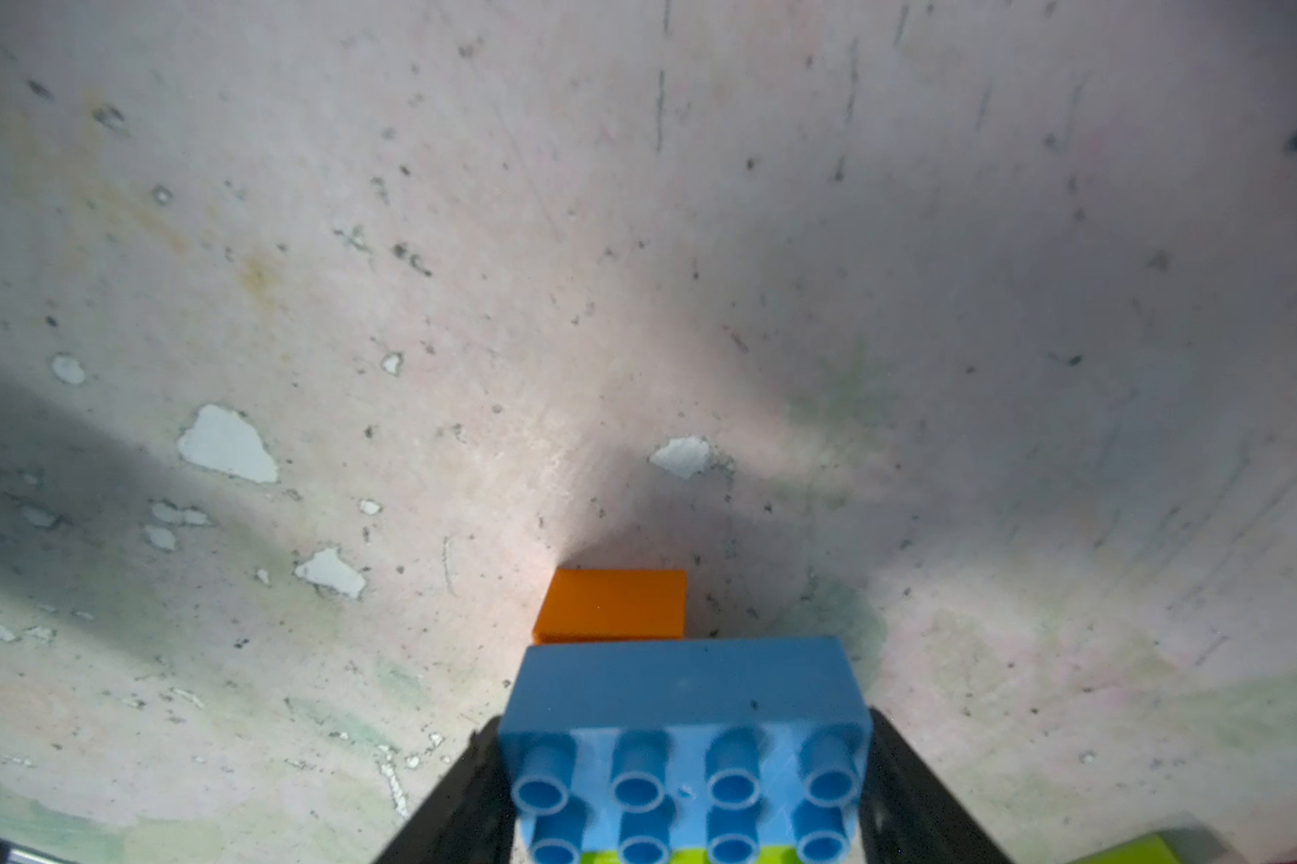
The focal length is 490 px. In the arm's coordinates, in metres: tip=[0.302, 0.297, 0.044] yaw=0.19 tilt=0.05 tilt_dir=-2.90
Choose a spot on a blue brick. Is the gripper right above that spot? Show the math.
Blue brick: at (673, 744)
Spot straight below the gripper: (676, 732)
Offset right in the picture ~ 0.000 m
Offset up in the picture ~ 0.014 m, after correcting for the viewing angle (in raw pixels, the point is below the landing spot)
Picture right, in the arm's axes = (cos(yaw), sin(yaw)) = (cos(0.19), sin(0.19)) = (0.982, 0.189)
Picture up, in the arm's axes = (-sin(yaw), cos(yaw)) = (-0.189, 0.982)
Move = offset right * picture right + offset up * picture up = 0.000 * (0.982, 0.189) + 0.014 * (-0.189, 0.982) = (-0.003, 0.014) m
Target = tip + move = (0.302, 0.297) + (-0.003, 0.014) = (0.299, 0.311) m
Length of the move = sqrt((-0.003)**2 + 0.014**2) = 0.014 m
Lined up (within 0.02 m)? 0.014 < 0.02, so yes
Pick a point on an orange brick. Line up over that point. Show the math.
Orange brick: at (600, 605)
Spot straight below the gripper: (676, 732)
Offset right in the picture ~ -0.018 m
Offset up in the picture ~ 0.011 m
Picture right, in the arm's axes = (cos(yaw), sin(yaw)) = (cos(0.19), sin(0.19)) = (0.982, 0.189)
Picture up, in the arm's axes = (-sin(yaw), cos(yaw)) = (-0.189, 0.982)
Move = offset right * picture right + offset up * picture up = -0.018 * (0.982, 0.189) + 0.011 * (-0.189, 0.982) = (-0.020, 0.007) m
Target = tip + move = (0.302, 0.297) + (-0.020, 0.007) = (0.282, 0.304) m
Length of the move = sqrt((-0.020)**2 + 0.007**2) = 0.021 m
Lined up to begin with (within 0.02 m)? 0.021 >= 0.02, so no
